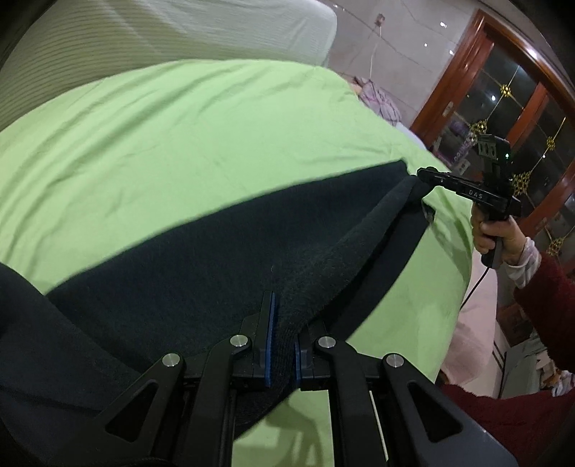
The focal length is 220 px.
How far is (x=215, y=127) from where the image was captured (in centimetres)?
26.6

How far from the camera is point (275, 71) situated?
41.5 cm

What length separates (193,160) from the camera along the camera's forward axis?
0.23 m

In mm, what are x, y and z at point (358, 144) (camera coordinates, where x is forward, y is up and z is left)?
(341, 163, -129)

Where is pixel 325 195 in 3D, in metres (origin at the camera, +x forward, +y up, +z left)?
(0.216, 0.045, -0.042)

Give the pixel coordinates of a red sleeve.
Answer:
[542, 287]

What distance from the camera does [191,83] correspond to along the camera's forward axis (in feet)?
0.97

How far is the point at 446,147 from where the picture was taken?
1.48m

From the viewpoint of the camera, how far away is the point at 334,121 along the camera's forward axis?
362 mm

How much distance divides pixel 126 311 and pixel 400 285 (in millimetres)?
239

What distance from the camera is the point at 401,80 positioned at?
105.7 cm

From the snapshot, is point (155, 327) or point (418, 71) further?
point (418, 71)

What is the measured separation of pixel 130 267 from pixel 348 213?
199mm

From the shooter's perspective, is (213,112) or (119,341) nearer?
(119,341)

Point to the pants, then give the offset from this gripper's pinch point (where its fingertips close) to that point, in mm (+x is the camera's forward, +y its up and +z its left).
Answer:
[201,259], offset (20, 22, 57)

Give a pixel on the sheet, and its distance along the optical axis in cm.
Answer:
(179, 136), 24.2 cm

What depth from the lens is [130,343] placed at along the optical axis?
10.3 cm

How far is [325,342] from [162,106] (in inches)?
13.95

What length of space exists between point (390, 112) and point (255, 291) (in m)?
1.33

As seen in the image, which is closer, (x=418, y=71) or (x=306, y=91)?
(x=306, y=91)
